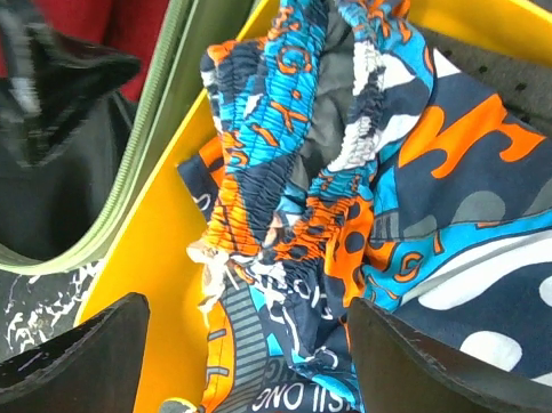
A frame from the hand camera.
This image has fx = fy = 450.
The yellow tray seen at (470,7) gets reached by a sideways scan starting at the image centre if the scan goes which way, left or right?
Answer:
right
If a printed copy of the photo were rotated by 180 degrees twice, where would the yellow tray seen at (470,7) be, right or left?
Answer:
right
